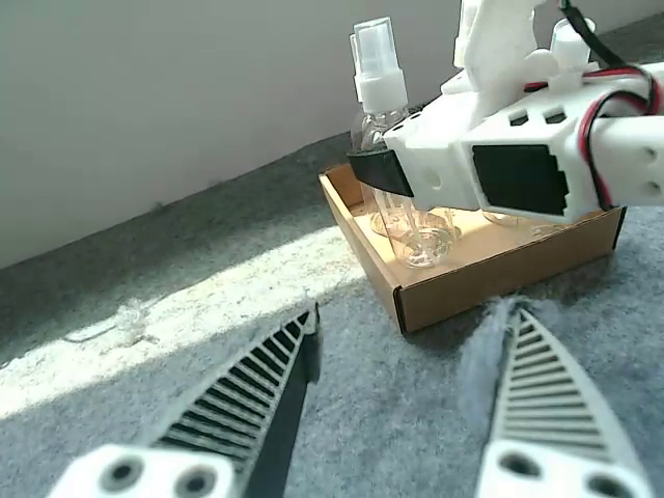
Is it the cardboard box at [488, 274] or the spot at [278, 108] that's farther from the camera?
The spot at [278, 108] is the farther one.
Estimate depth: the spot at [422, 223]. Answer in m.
0.362 metres or so.
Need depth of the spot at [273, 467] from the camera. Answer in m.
0.095 metres, roughly.
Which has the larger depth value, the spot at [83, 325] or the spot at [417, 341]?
Farther: the spot at [83, 325]
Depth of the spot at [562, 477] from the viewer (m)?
Somewhere near 0.071 metres.
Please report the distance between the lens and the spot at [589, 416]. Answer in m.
Approximately 0.085 metres.
